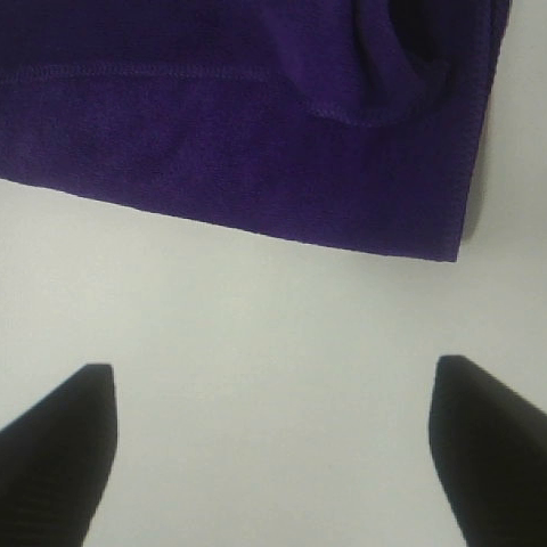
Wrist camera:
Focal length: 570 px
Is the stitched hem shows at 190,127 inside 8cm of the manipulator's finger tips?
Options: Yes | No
No
